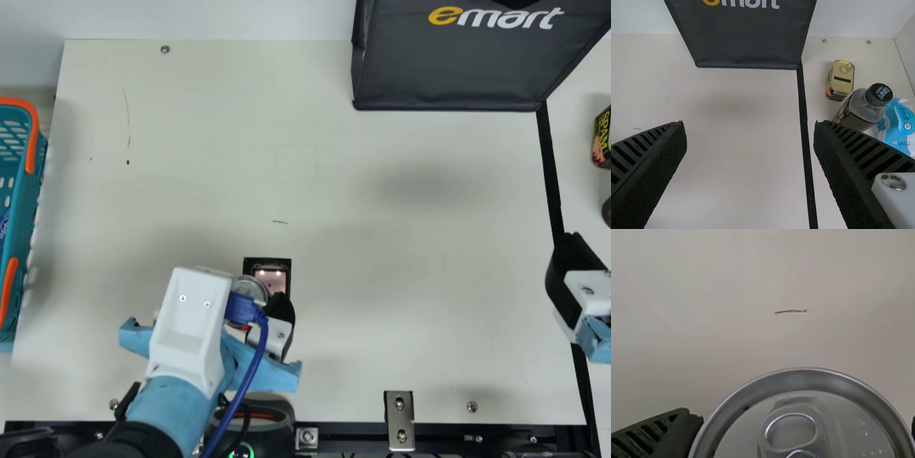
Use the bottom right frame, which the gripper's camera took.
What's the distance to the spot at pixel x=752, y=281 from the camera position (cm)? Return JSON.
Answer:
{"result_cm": 34.3}
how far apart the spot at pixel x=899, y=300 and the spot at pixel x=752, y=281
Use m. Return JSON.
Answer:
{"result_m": 0.110}
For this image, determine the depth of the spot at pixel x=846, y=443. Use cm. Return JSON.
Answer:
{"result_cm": 10.8}
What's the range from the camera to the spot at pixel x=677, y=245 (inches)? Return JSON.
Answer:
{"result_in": 14.2}
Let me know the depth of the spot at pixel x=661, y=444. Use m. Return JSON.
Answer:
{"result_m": 0.110}
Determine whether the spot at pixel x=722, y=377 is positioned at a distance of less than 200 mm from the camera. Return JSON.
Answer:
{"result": false}
